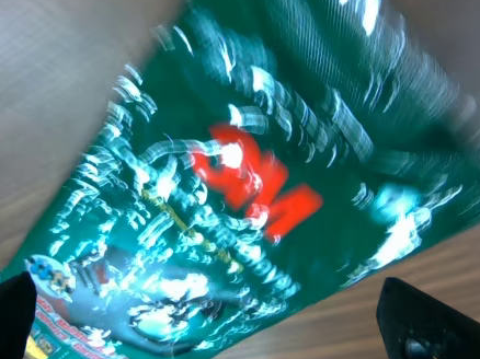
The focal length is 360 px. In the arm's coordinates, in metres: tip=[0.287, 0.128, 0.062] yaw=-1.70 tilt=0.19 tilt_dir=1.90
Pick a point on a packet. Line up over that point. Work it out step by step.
Packet: pixel (280, 169)
Where the gripper would land: (237, 160)
Error right in the image ≈ 0.018 m
Error up in the image ≈ -0.003 m
Image right, in the arm's axes = (cos(yaw), sin(yaw)) = (cos(-1.70), sin(-1.70)) = (-0.129, -0.992)
Image up, in the arm's axes = (-sin(yaw), cos(yaw)) = (0.992, -0.129)
Move = error right × image right + error up × image up = 0.018 × (-0.129, -0.992) + (-0.003) × (0.992, -0.129) = (-0.005, -0.017) m
Target = tip + move = (0.287, 0.128) + (-0.005, -0.017) = (0.282, 0.111) m
Length of the move = √((-0.005)² + (-0.017)²) = 0.018 m
Lined up to begin with (within 0.02 m)? 0.018 < 0.02, so yes
